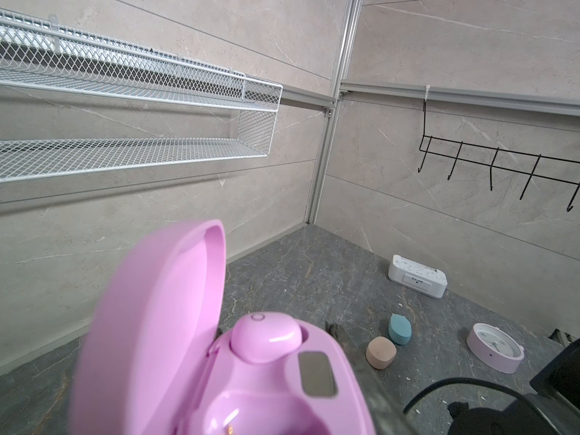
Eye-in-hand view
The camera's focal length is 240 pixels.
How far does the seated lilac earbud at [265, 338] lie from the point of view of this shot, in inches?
2.7 in
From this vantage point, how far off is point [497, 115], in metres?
0.633 m
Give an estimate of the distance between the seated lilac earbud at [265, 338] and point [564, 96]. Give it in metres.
0.843 m
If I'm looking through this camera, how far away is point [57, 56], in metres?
0.260 m
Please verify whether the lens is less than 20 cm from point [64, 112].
no
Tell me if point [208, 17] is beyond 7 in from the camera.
yes
